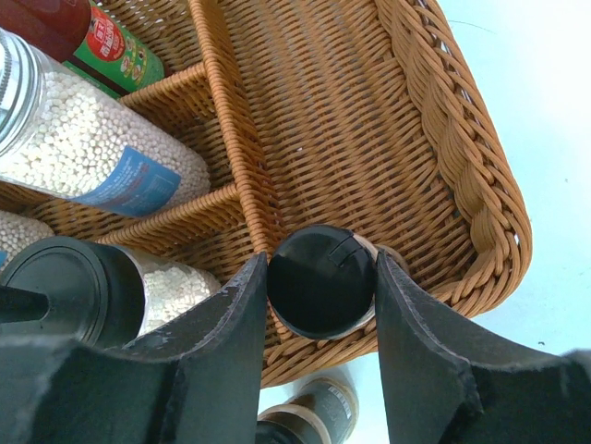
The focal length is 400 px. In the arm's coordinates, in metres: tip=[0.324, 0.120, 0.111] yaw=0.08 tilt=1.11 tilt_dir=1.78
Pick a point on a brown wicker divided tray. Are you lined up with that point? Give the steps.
Brown wicker divided tray: at (319, 97)
Where the gripper would land if lowered vertically: (323, 267)
Gap right in the picture ≈ -0.029 m
Gap up in the picture ≈ 0.126 m
Picture right, in the arm's axes = (cos(yaw), sin(yaw)) = (cos(0.08), sin(0.08)) = (0.997, 0.080)
Picture up, in the arm's axes = (-sin(yaw), cos(yaw)) = (-0.080, 0.997)
Move = gap right · picture right + gap up · picture up = -0.029 · (0.997, 0.080) + 0.126 · (-0.080, 0.997) = (-0.039, 0.123) m
Goal = tip + move = (0.324, 0.120) + (-0.039, 0.123) = (0.285, 0.243) m
Length of the move = √((-0.039)² + 0.123²) = 0.129 m
Lined up (within 0.02 m)? 0.129 ≥ 0.02, so no
